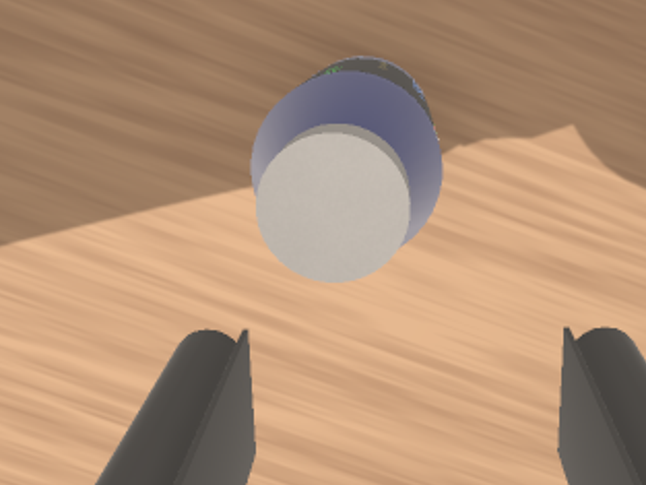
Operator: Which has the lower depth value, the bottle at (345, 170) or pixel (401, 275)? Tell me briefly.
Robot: The closer one is the bottle at (345, 170).
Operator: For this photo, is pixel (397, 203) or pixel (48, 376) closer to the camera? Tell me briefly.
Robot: Pixel (397, 203) is the nearer one.
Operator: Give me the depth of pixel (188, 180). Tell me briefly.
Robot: The depth is 27.8 centimeters.
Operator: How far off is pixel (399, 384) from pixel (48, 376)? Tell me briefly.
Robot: approx 13.2 centimeters
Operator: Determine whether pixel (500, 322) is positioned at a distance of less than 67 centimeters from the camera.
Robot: yes
